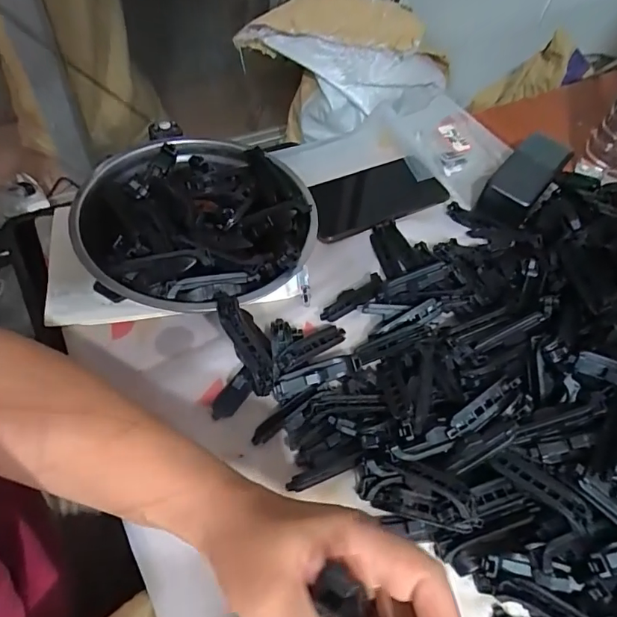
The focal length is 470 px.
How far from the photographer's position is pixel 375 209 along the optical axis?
0.545 m

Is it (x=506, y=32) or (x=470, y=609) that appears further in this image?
(x=506, y=32)

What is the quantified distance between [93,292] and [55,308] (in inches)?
1.31

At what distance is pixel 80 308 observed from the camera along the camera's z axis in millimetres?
410

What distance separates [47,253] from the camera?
1.433 feet

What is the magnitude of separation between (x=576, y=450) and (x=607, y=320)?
4.70 inches

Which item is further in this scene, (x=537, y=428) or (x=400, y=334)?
(x=400, y=334)

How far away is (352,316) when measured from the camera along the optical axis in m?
0.444

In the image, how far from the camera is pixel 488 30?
1382 millimetres

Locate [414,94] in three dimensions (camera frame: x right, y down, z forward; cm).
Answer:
(24.4, -49.3, 108.7)

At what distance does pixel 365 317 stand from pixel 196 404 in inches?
6.74

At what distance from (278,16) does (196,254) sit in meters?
0.859

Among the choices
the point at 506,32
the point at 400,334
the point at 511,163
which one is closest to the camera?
the point at 400,334

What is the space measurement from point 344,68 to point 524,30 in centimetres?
74.3

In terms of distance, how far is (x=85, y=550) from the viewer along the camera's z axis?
1.438 feet

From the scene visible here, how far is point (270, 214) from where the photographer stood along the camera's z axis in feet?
1.394

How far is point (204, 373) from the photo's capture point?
15.34 inches

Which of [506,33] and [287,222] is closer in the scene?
[287,222]

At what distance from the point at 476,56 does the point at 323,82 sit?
0.658 m

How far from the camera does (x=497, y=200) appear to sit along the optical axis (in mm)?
503

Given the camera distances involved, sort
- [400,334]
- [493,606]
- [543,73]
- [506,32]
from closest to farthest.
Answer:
[493,606] → [400,334] → [543,73] → [506,32]

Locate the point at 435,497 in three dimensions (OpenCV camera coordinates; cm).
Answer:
(9.1, 13.6, 33.9)

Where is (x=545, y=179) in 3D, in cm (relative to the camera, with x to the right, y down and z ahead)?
(25.6, -13.9, 51.0)
